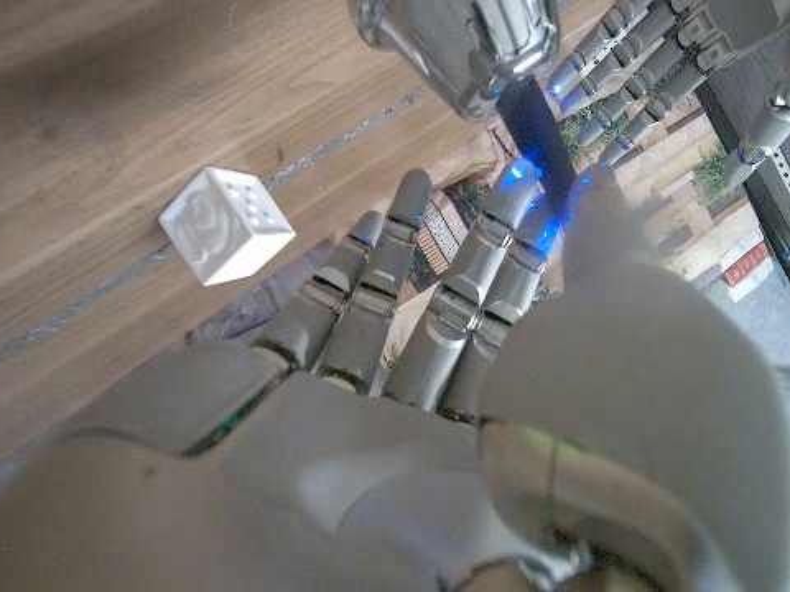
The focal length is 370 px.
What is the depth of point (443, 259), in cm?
59.7
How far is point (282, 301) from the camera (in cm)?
55.5
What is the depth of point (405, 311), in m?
0.570
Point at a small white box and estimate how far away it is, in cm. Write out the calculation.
Pixel: (224, 222)
Opposite edges: (182, 254), (269, 192)
Span in pixels = √((269 − 182)² + (254 − 192)²) = 107 px
True span ≈ 7.2 cm
Depth = focal length × true span / span in pixels = 370 × 7.2 / 107 = 24.9 cm
